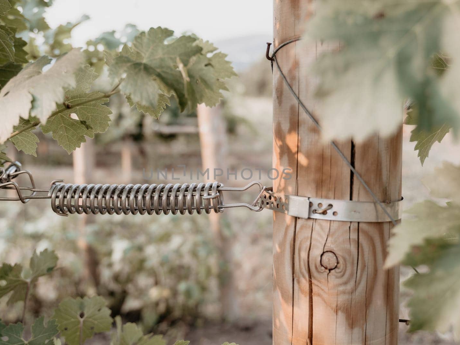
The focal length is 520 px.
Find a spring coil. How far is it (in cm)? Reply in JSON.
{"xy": [136, 199], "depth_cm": 45.8}
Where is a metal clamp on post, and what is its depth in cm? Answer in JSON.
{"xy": [329, 208], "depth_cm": 41.0}
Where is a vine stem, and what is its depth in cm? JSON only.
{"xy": [52, 114], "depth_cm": 44.9}
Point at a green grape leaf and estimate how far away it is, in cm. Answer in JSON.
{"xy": [34, 92], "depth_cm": 35.7}
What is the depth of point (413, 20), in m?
0.283
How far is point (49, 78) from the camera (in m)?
0.359
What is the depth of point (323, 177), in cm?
41.2
